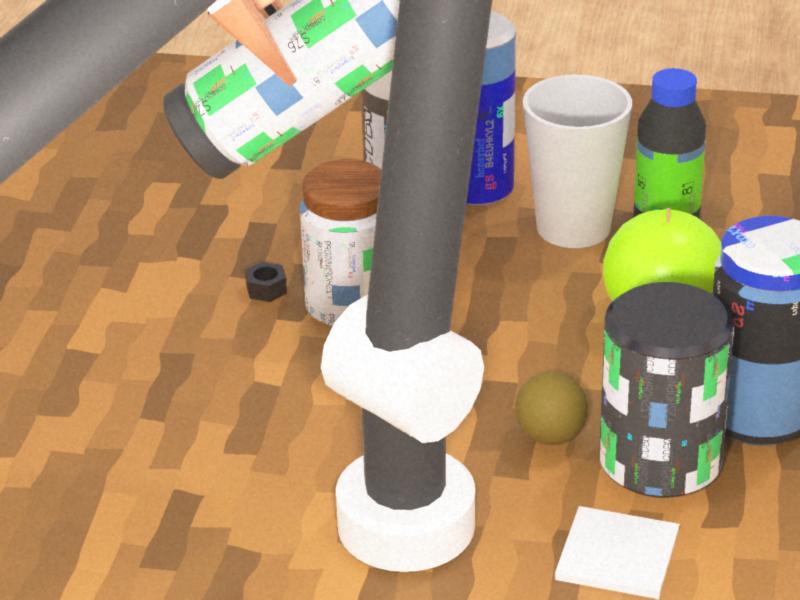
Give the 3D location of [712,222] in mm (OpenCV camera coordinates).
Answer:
(220, -55, 1527)

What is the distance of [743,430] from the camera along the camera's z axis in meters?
1.313

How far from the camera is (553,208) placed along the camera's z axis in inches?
58.57

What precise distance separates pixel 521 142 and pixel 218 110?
46.4cm

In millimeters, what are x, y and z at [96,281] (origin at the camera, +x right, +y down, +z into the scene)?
(-207, -13, 1483)

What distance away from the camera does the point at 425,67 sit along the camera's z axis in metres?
1.093

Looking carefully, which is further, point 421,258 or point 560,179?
point 560,179

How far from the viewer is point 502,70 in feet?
4.884

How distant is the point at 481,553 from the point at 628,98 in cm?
37.3

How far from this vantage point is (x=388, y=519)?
1.222m

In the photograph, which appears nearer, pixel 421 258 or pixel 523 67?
pixel 421 258

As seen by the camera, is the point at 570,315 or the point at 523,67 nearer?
the point at 570,315

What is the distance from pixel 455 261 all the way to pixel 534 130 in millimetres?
320

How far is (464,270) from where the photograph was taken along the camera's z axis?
148.5cm

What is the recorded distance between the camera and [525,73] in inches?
138.08

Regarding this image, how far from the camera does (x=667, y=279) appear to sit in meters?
1.376

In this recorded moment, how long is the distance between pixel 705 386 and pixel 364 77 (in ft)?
0.861
